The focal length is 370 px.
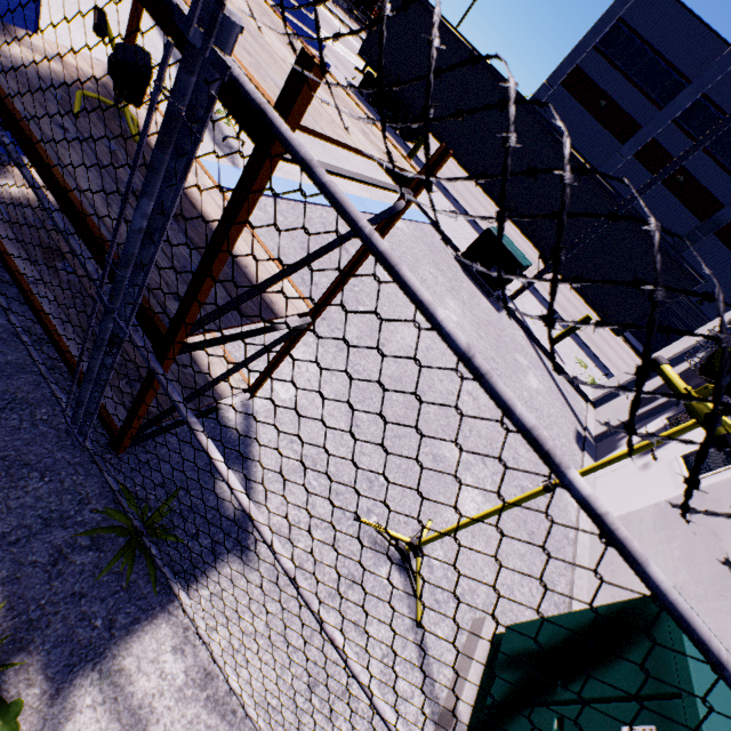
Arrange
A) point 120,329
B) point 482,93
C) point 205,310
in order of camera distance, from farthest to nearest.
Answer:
point 482,93, point 205,310, point 120,329

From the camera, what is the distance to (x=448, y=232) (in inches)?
416

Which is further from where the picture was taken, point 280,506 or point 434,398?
point 434,398

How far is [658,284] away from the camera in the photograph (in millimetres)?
492

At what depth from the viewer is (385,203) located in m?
8.68

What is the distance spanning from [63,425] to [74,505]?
48 centimetres

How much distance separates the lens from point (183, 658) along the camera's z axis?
1852 millimetres

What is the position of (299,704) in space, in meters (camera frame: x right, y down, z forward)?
(-0.37, 1.89, 2.04)

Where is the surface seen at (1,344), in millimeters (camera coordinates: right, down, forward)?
(-2158, -125, 2168)

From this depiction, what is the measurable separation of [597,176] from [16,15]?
14510 mm

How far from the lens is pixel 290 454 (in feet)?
9.74

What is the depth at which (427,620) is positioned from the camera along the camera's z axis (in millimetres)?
2846

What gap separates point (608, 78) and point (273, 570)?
3817 centimetres

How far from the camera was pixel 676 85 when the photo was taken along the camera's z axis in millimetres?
25344

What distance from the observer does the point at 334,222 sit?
627cm

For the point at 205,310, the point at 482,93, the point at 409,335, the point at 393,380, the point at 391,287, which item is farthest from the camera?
the point at 482,93

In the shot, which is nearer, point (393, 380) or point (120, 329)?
point (120, 329)

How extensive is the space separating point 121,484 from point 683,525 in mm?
5602

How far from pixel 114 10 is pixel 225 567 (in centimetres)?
682

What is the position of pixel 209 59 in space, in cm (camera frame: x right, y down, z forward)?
(-38, -75, 90)

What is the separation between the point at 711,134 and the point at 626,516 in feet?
26.8

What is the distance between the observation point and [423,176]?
2.69 ft

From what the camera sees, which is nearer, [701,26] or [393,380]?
[393,380]
